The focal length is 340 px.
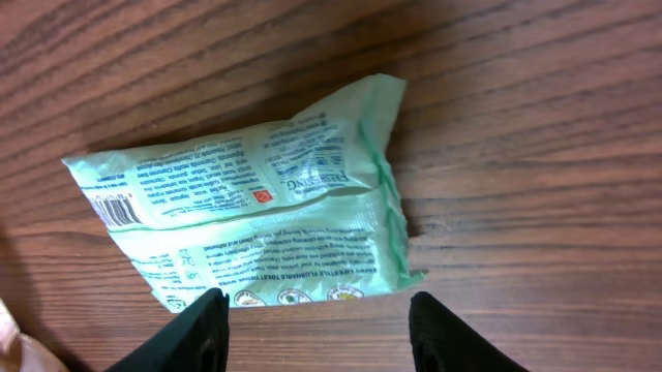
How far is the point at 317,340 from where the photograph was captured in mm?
174

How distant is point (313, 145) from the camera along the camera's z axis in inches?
3.53

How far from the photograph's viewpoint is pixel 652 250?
12.1cm

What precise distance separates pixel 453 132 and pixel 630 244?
0.261 feet

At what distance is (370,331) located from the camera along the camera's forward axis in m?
0.164

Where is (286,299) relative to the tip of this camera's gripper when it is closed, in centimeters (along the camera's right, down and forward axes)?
(-1.4, 0.5, 2.2)

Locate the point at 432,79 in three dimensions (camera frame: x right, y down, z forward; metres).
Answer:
(0.033, -0.034, 0.106)

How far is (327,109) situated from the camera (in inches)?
3.46

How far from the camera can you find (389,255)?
10.3cm

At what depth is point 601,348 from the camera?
0.481 feet

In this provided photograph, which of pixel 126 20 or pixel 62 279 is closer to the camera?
pixel 126 20

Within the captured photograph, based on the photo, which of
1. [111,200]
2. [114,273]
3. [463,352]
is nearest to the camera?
[463,352]

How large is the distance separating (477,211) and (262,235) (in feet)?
0.260

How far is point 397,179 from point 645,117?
7.7cm

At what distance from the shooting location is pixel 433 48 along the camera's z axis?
0.335 feet

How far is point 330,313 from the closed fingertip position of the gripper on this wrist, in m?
0.073

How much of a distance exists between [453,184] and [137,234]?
0.378 feet

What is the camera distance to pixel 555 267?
0.430ft

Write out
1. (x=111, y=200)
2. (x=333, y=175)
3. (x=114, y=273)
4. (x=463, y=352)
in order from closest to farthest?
(x=463, y=352) → (x=333, y=175) → (x=111, y=200) → (x=114, y=273)

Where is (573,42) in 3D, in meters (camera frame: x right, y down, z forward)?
(0.071, -0.041, 0.096)

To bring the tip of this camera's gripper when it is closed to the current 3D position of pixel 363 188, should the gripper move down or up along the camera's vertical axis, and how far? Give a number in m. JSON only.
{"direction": "up", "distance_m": 0.034}

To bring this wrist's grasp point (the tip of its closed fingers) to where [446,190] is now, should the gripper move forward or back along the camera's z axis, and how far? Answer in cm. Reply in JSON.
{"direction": "forward", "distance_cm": 2.9}

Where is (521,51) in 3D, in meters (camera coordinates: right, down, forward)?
(0.058, -0.040, 0.099)

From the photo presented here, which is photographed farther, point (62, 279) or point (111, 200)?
point (62, 279)

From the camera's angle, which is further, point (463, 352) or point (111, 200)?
point (111, 200)

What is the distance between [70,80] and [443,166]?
143 mm

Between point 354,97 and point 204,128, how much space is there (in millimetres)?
66
